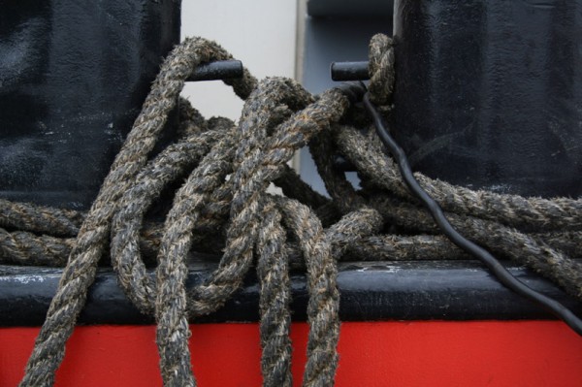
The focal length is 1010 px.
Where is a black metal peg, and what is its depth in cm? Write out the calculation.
Position in the image: (217, 71)
Endpoints: (188, 78), (242, 67)
Span in pixels = √((242 - 188)² + (78 - 67)²) = 55 px
True span ≈ 8.0 cm
Distance = focal length × true span / span in pixels = 1010 × 8.0 / 55 = 146.9 cm
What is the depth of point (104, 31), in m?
1.432
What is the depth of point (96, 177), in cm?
143.9
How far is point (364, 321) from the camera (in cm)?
129.6
